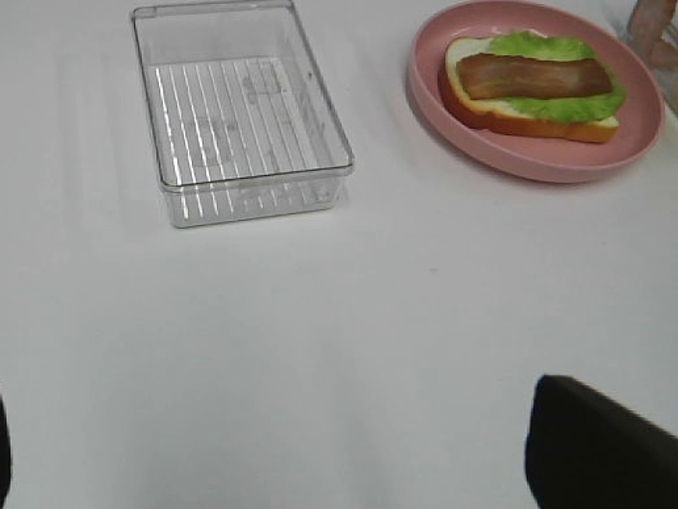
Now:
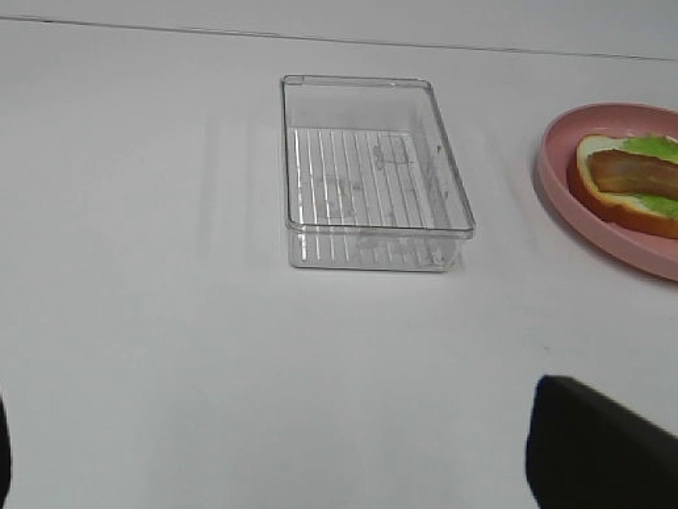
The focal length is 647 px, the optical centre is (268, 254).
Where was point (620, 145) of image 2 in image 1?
[487, 46]
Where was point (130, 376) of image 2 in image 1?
[17, 383]
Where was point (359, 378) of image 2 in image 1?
[260, 337]
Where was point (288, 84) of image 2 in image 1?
[139, 18]
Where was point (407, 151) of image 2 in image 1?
[279, 79]
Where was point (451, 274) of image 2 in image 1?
[337, 209]
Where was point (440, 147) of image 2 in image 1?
[311, 75]
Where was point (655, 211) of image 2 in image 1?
[523, 113]
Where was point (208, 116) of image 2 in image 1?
[55, 63]
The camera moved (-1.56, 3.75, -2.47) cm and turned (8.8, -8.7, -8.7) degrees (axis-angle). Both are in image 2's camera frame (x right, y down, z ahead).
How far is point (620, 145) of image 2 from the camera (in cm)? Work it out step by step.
Same point in image 1: (487, 46)
Lens distortion: small
With the camera's turn undone = (487, 46) rotated by (-8.8, 8.7, 8.7) degrees = (617, 185)
Shift in y = 185 − 145 = 40 px
Pixels from centre = 185 − 254 = -69 px
Depth = (focal length × move down − pixels from centre × move ahead) ÷ shift = (647 × 3.75 − (-69) × (-2.47)) ÷ 40 = (2426.25 − 170.43) ÷ 40 = 2255.82 ÷ 40 = 56.4 cm
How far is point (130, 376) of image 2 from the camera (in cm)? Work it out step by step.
Same point in image 1: (17, 383)
Lens distortion: small
With the camera's turn undone = (17, 383) rotated by (-8.8, 8.7, 8.7) degrees = (94, 449)
Shift in y = 449 − 376 = 73 px
Pixels from centre = 449 − 254 = 195 px
Depth = (focal length × move down − pixels from centre × move ahead) ÷ shift = (647 × 3.75 − 195 × (-2.47)) ÷ 73 = (2426.25 − (-481.65)) ÷ 73 = 2907.9 ÷ 73 = 39.8 cm
